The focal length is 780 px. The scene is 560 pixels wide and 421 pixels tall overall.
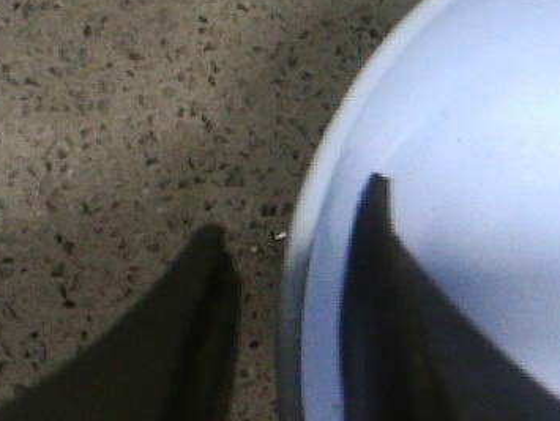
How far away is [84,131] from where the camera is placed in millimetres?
151

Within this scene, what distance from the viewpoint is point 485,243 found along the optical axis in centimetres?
15.4

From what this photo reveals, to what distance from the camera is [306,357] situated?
0.104m

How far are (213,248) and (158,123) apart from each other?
0.177ft

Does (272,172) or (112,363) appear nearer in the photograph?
(112,363)

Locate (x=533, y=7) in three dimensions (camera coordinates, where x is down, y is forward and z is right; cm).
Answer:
(-3.4, 12.8, 4.3)

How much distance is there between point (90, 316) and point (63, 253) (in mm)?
13

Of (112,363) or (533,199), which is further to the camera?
(533,199)

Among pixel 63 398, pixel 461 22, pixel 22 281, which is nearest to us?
pixel 63 398

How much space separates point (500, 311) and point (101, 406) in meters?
0.107

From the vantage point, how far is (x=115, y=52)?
15.2cm

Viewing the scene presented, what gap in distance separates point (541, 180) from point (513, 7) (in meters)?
0.042

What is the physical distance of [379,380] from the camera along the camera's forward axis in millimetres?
81

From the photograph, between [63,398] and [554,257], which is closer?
[63,398]

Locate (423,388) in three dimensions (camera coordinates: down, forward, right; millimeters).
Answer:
(16, 74, 13)

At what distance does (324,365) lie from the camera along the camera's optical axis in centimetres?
10.8

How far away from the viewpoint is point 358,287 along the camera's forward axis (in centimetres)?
9.7

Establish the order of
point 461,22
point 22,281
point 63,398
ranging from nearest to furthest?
point 63,398 < point 461,22 < point 22,281

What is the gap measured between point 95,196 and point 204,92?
0.029 m

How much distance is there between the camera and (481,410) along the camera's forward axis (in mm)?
71

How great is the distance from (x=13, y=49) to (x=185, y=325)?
0.086m

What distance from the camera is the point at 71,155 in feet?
0.495

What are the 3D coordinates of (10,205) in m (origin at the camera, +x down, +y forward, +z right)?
(-0.001, 0.149, -0.050)
